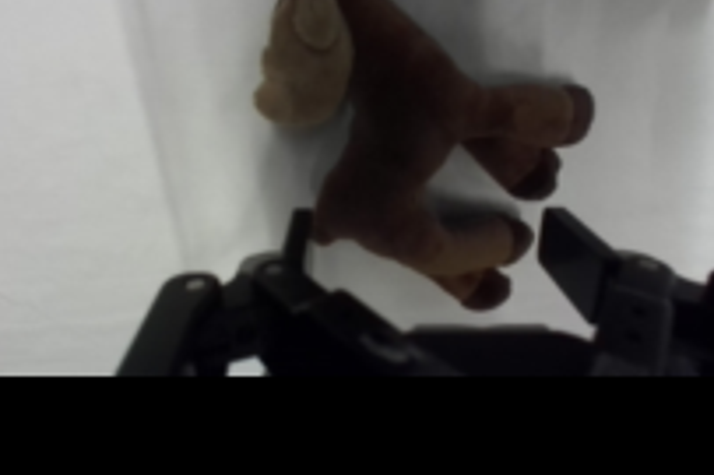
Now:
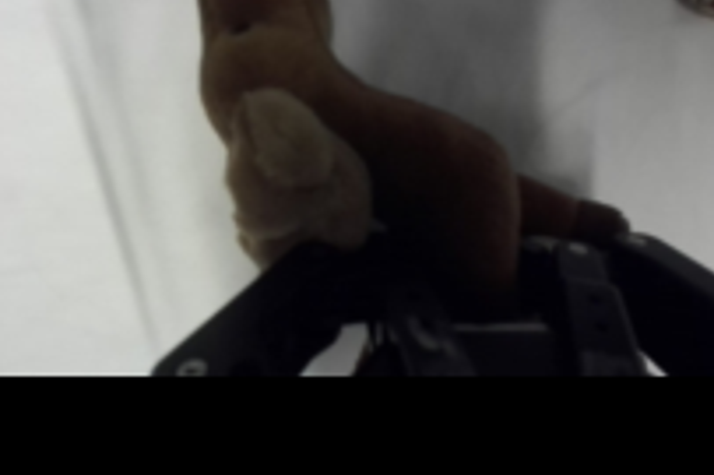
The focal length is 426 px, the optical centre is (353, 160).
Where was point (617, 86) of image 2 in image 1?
[534, 15]
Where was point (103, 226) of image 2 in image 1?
[148, 109]
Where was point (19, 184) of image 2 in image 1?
[83, 72]
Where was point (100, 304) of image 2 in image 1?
[143, 171]
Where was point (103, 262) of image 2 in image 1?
[147, 137]
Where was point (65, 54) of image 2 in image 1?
out of view
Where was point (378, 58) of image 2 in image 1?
out of view
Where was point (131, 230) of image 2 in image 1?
[170, 112]
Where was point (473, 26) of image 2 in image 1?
out of view
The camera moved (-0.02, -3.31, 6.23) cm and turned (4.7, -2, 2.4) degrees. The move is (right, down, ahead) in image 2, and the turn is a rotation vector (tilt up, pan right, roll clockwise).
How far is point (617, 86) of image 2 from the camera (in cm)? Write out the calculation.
In image 1: (534, 15)
Lens distortion: small
Corrected for the turn = (534, 15) rotated by (-4.7, 2, -2.4) degrees = (542, 44)
Disparity in x = 542 - 617 = -75 px
Pixels from centre = 542 - 353 = 189 px
Depth = (focal length * move right - pixels from centre * move ahead) / disparity = (426 * (-0.02) - 189 * 6.23) / (-75) = (-8.52 - 1177.47) / (-75) = -1185.99 / (-75) = 15.8 cm
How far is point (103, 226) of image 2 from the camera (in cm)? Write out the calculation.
In image 1: (148, 109)
Lens distortion: small
Corrected for the turn = (148, 109) rotated by (-4.7, 2, -2.4) degrees = (166, 153)
Disparity in y = 153 - 226 = -73 px
Pixels from centre = 153 - 160 = -7 px
Depth = (focal length * move down - pixels from centre * move ahead) / disparity = (426 * (-3.31) - (-7) * 6.23) / (-73) = (-1410.06 - (-43.61)) / (-73) = -1366.45 / (-73) = 18.7 cm
